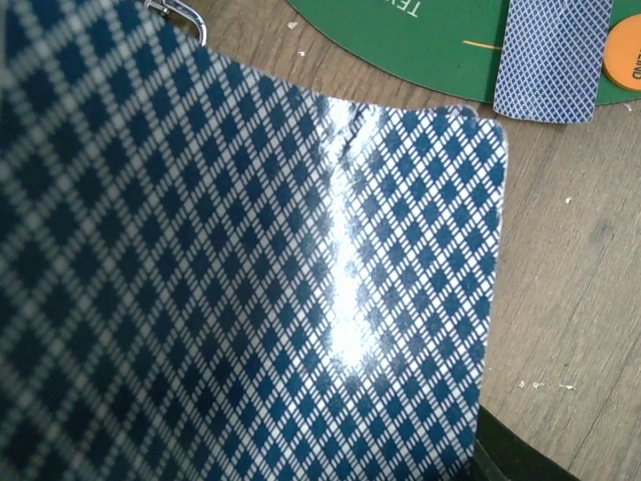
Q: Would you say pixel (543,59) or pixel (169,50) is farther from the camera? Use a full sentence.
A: Of the pair pixel (543,59) and pixel (169,50), the one farther out is pixel (543,59).
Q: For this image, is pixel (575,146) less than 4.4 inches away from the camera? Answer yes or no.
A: No.
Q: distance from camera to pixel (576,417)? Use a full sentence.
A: In this image, the depth of pixel (576,417) is roughly 9.7 inches.
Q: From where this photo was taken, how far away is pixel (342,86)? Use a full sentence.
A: The distance between the camera and pixel (342,86) comes out to 10.8 inches.
